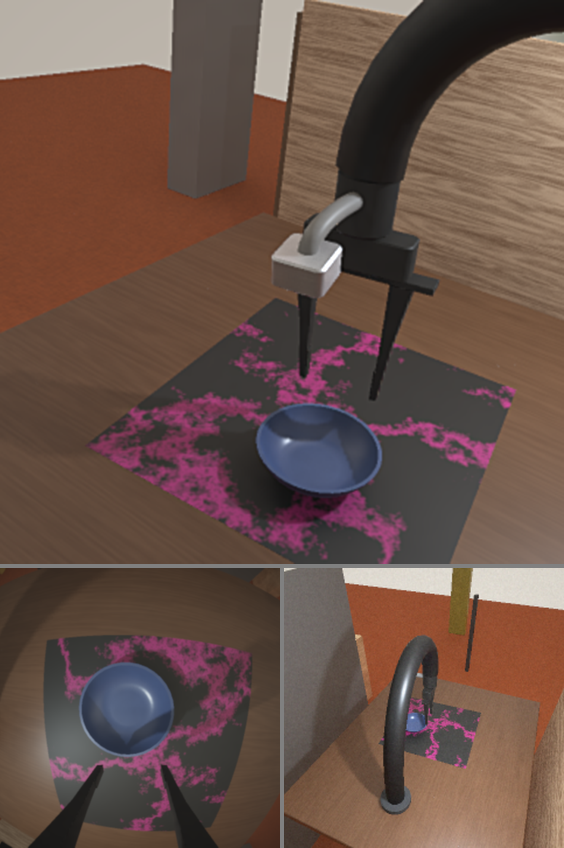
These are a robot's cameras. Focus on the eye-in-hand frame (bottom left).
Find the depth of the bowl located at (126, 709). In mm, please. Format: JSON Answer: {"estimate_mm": 186}
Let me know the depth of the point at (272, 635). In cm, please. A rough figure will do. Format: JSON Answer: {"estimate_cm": 16}
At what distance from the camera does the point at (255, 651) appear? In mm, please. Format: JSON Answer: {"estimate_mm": 169}
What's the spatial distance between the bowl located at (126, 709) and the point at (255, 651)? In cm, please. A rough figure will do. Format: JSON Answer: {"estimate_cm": 21}
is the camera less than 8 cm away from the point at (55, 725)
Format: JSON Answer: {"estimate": false}
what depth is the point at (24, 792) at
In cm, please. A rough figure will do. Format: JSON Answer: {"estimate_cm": 23}
